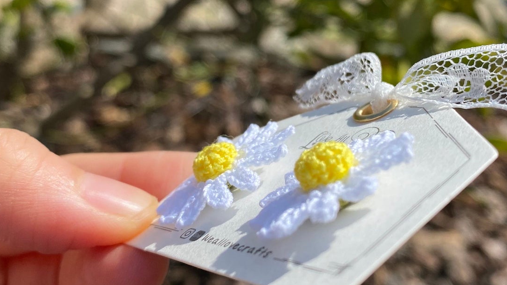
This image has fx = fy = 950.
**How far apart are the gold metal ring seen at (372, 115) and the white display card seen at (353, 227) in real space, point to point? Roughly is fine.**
1 in.

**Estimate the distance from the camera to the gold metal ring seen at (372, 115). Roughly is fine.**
7 in.

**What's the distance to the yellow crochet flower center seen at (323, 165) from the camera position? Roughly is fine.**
6 in.

